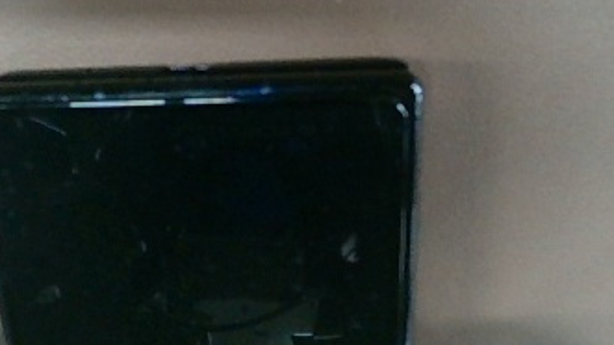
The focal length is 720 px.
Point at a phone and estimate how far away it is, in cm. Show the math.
Location: (195, 229)
Edge pixels: (2, 320), (409, 320)
Size in the image = 409 - 2 = 407 px
True size ≈ 7.0 cm
Depth = focal length · true size / size in the image = 720 · 7.0 / 407 = 12.4 cm
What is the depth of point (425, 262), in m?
0.131
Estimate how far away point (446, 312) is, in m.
0.136
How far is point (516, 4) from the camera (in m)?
0.111
